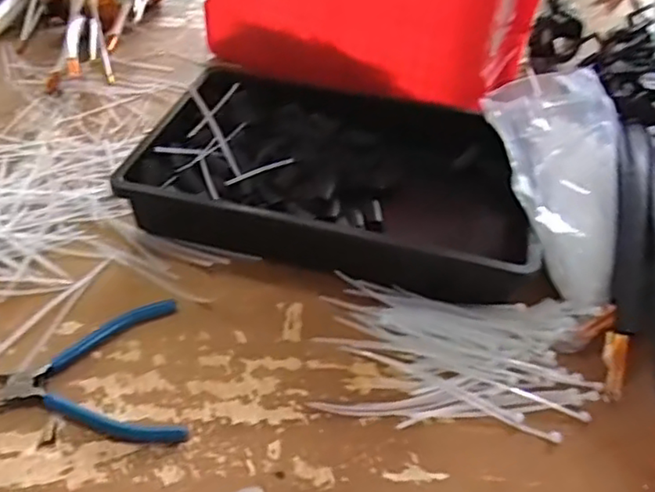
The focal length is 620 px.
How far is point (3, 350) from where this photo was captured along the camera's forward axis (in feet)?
1.551

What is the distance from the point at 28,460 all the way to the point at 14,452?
0.040ft

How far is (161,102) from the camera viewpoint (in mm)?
753

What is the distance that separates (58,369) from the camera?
0.455 meters

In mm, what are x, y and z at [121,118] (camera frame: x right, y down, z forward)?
(-241, -149, 719)

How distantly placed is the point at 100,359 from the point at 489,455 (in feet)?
0.969

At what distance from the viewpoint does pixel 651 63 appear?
744 mm

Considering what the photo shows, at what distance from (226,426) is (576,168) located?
1.287ft

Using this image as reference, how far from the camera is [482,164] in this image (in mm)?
670

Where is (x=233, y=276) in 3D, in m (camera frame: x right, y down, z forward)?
(-0.083, 0.027, 0.544)

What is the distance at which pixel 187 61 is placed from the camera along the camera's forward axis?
835 mm

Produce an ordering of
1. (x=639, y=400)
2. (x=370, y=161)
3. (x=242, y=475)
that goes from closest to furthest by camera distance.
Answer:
1. (x=242, y=475)
2. (x=639, y=400)
3. (x=370, y=161)

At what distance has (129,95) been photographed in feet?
2.484

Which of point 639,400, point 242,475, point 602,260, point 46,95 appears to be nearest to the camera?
point 242,475

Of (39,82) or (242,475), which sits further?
(39,82)

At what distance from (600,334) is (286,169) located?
1.050 feet

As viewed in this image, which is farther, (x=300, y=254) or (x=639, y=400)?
(x=300, y=254)

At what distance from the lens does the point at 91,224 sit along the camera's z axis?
58.0 centimetres

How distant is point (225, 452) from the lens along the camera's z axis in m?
0.424

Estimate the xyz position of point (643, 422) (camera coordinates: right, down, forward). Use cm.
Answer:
(22.7, 12.7, 44.8)

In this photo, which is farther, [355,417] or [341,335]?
[341,335]

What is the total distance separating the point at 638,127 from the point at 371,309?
1.216 ft

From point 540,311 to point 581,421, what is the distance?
0.094 metres
